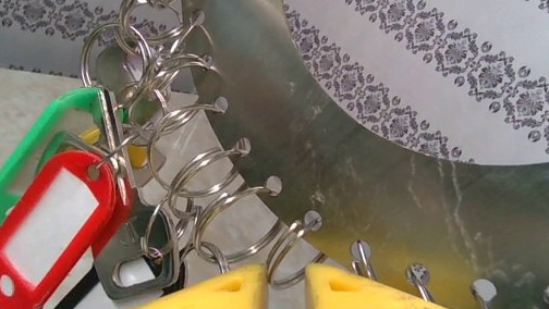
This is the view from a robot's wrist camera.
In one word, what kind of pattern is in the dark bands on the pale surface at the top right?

Floral

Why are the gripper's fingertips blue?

They're yellow, not blue

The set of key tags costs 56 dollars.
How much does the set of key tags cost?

56 dollars

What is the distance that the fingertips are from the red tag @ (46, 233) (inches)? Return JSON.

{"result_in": 2.4}

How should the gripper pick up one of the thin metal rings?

Gently pinch its wire edge

